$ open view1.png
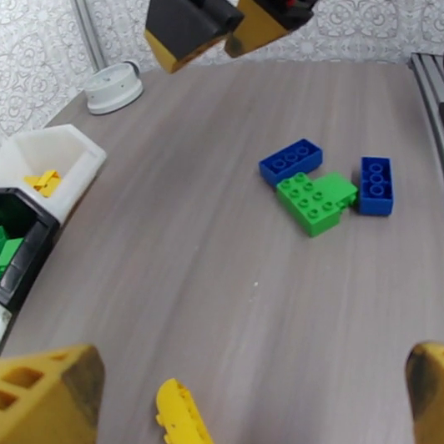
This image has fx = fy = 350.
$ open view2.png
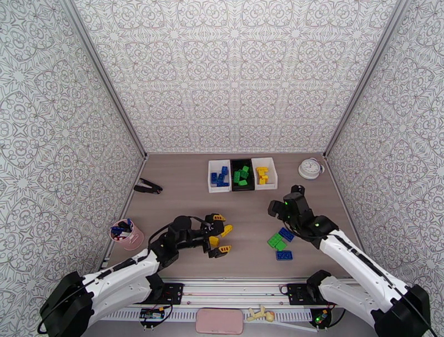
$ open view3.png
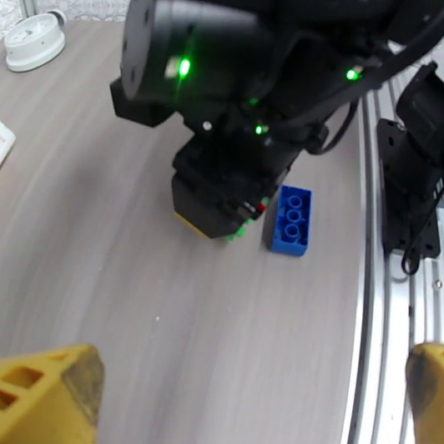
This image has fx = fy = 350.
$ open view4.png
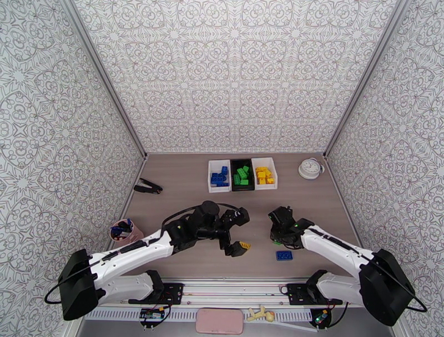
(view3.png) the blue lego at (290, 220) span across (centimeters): 3.3
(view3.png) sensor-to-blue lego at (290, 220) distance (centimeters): 31.8
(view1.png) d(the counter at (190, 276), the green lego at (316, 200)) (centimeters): 13.5
